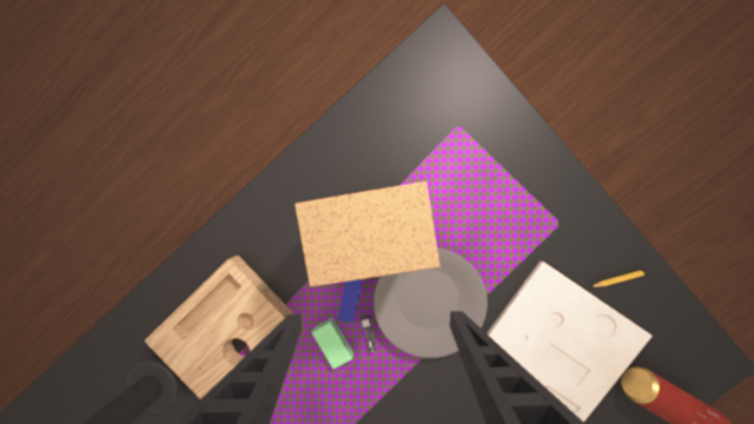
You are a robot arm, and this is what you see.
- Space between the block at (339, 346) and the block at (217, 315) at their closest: 27 mm
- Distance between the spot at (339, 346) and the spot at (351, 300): 81 mm
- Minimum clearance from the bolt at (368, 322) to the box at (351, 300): 9 mm
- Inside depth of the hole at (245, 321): 14 mm
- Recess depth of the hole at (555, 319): 4 mm
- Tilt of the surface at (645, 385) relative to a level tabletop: 90°
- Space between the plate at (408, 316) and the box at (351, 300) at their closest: 24 mm
